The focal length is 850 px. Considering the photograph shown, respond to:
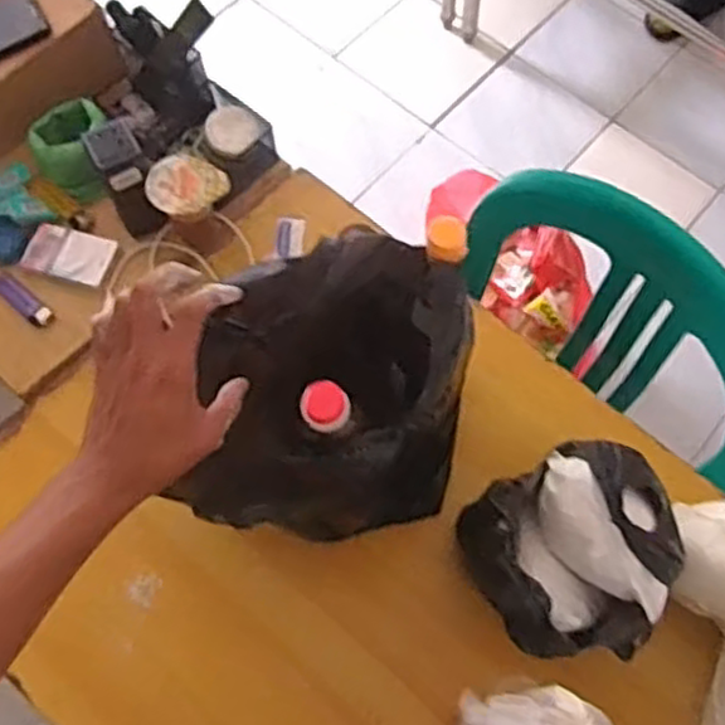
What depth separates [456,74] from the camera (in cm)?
204.7

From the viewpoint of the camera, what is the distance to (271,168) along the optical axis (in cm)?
101.8

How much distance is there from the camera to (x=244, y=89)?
1.938 metres

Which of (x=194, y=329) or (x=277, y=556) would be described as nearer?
(x=194, y=329)

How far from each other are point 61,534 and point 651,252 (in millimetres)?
638

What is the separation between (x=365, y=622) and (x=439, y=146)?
1.370m

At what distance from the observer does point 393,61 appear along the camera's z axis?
2.057 meters

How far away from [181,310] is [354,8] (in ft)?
5.680

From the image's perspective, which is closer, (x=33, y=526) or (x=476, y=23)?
(x=33, y=526)

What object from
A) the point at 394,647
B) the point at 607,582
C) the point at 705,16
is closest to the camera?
the point at 607,582

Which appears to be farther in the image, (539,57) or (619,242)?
(539,57)

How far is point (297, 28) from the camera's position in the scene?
2072 millimetres

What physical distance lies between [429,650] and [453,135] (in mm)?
1417

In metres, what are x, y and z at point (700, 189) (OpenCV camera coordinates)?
(0.772, -0.395, 1.896)

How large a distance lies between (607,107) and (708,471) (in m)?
1.340

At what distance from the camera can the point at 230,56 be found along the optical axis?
1.985 m

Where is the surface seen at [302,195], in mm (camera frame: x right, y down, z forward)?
(-69, -197, 1022)

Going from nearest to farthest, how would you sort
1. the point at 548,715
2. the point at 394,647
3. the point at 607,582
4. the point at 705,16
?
the point at 548,715 → the point at 607,582 → the point at 394,647 → the point at 705,16

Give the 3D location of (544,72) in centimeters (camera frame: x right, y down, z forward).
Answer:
(44.1, -70.0, 203.9)

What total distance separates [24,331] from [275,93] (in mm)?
1177

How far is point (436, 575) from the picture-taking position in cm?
82.9

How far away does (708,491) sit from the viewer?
860 millimetres

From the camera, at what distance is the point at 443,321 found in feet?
2.193
